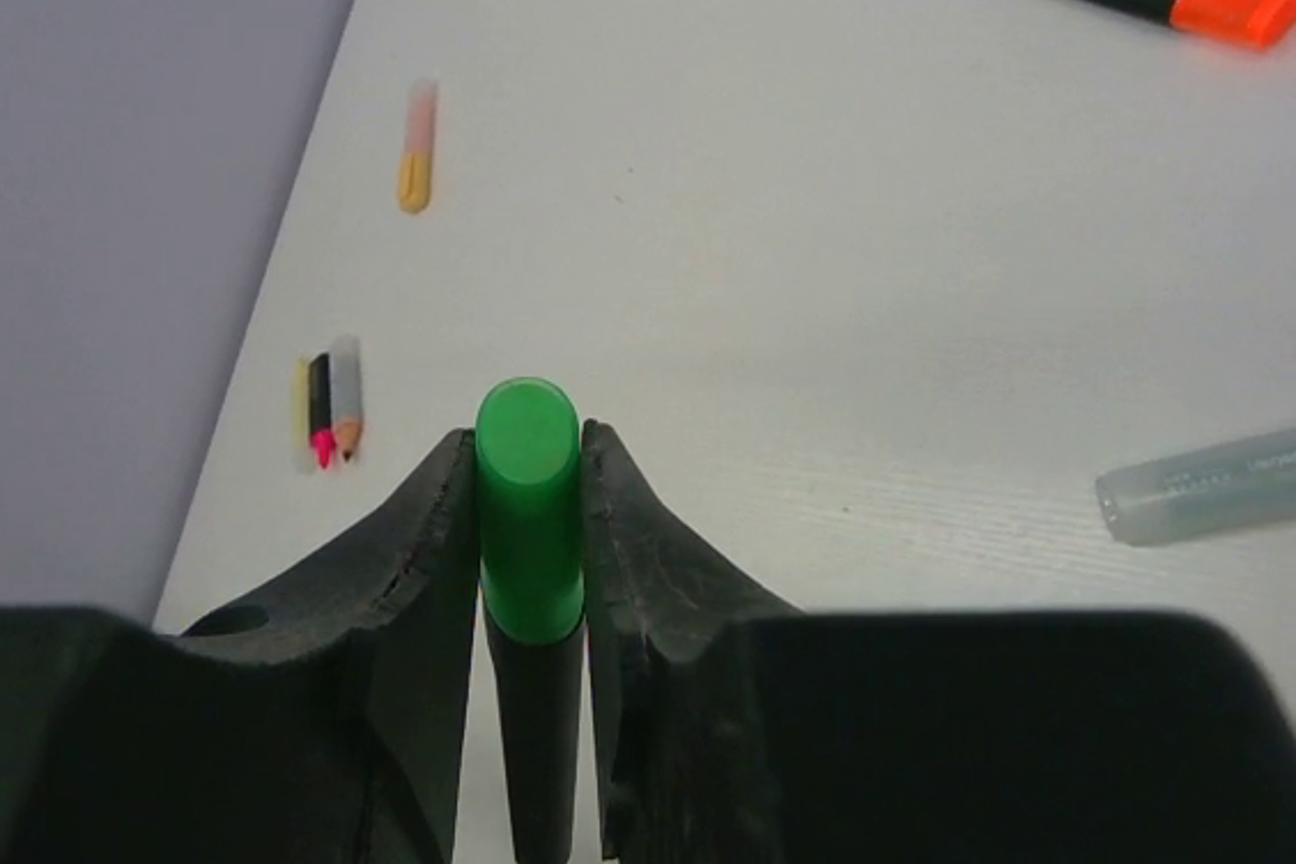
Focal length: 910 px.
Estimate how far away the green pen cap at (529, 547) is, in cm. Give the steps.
Actual size ≈ 4.2 cm
Opposite edges: (527, 380), (531, 644)
Size in pixels = √((531 − 527)² + (644 − 380)²) = 264 px
Distance from the camera = focal length × actual size / size in pixels = 910 × 4.2 / 264 = 14.5 cm
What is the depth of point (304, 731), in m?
0.050
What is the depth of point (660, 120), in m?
0.516
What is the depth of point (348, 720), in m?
0.050
